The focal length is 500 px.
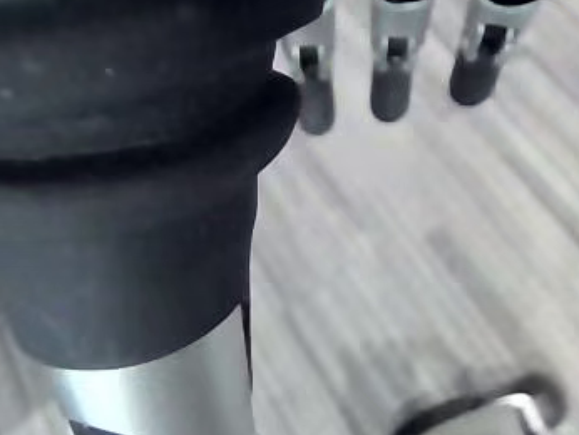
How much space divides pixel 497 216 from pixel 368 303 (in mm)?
205

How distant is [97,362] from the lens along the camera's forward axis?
0.075m

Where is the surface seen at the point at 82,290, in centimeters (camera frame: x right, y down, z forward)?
(-2.5, 0.9, 6.7)

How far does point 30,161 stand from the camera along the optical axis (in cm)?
5.8

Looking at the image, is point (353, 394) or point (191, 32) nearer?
point (191, 32)

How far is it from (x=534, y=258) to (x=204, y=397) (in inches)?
24.27

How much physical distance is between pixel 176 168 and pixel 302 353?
2.235 feet

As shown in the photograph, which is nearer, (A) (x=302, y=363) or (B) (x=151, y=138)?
(B) (x=151, y=138)

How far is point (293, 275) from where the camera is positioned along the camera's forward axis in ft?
2.399

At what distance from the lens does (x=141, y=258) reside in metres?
0.066

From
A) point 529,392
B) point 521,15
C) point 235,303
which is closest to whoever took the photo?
point 235,303

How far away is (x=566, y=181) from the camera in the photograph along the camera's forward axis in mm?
606

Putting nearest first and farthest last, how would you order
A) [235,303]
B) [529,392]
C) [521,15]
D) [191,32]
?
[191,32], [235,303], [521,15], [529,392]

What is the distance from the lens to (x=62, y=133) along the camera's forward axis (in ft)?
0.182

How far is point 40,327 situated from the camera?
2.83 inches

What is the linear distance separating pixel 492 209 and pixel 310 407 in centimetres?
35.4

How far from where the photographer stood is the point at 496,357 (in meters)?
0.618

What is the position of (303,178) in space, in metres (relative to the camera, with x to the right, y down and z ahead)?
(0.021, -0.057, 0.741)

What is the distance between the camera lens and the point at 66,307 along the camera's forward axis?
2.71 inches

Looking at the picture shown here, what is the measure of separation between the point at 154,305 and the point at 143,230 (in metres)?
0.013

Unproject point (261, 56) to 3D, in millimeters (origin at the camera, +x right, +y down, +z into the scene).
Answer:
(-3, -19, 60)

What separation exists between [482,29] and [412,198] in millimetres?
545
